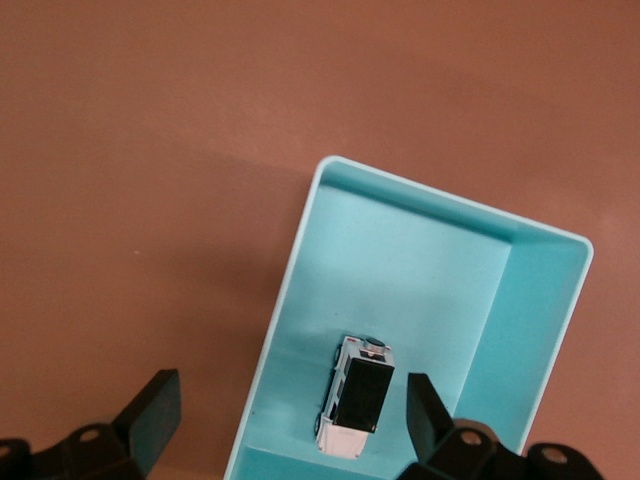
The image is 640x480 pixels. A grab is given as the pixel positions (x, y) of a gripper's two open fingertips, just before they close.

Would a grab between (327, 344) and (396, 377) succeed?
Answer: Yes

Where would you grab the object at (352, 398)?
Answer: [[320, 374], [386, 404]]

